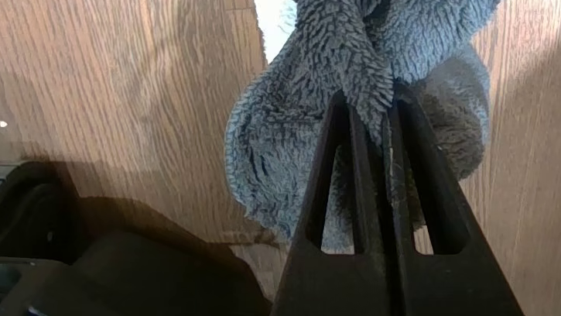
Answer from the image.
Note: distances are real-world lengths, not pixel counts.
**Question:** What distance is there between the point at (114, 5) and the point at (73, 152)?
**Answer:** 16.9 cm

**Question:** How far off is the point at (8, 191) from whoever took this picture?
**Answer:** 47.5 cm

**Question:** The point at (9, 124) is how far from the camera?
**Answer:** 52.4 cm

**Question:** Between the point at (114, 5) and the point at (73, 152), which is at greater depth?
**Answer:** The point at (73, 152)

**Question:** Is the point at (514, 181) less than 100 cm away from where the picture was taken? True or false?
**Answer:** True

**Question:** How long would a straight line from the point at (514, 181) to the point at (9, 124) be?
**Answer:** 51.4 cm

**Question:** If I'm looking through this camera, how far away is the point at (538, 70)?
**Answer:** 43.1 cm

